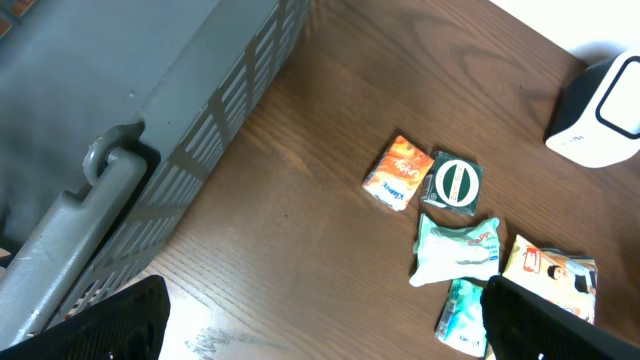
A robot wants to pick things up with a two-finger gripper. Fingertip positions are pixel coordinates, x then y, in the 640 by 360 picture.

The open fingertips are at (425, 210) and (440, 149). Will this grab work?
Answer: Yes

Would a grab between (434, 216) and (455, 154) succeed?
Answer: Yes

